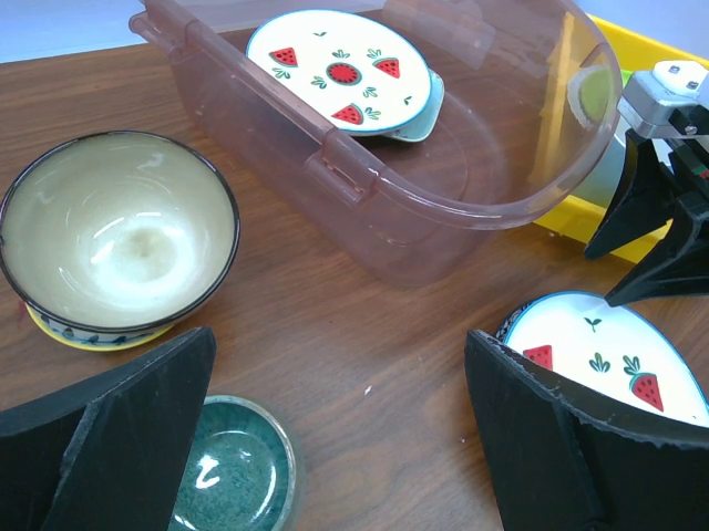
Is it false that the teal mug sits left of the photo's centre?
no
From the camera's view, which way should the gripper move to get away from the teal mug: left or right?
right
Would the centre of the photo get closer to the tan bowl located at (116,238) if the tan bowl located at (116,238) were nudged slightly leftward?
no
